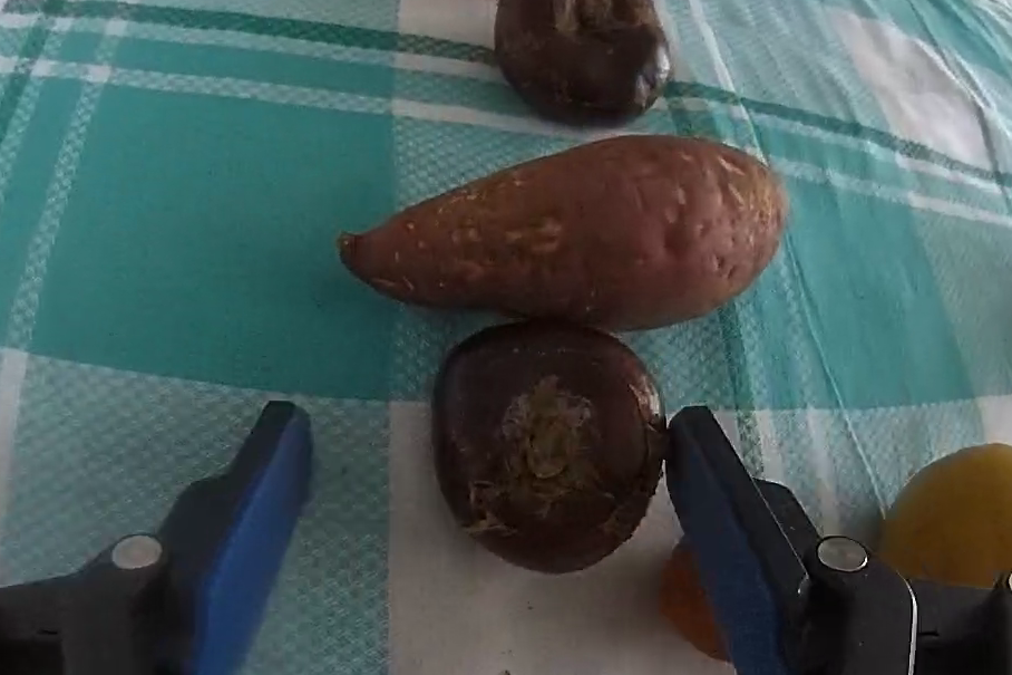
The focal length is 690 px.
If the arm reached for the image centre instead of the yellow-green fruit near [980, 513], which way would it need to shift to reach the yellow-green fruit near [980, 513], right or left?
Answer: right
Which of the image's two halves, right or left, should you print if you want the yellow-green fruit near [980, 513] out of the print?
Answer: left
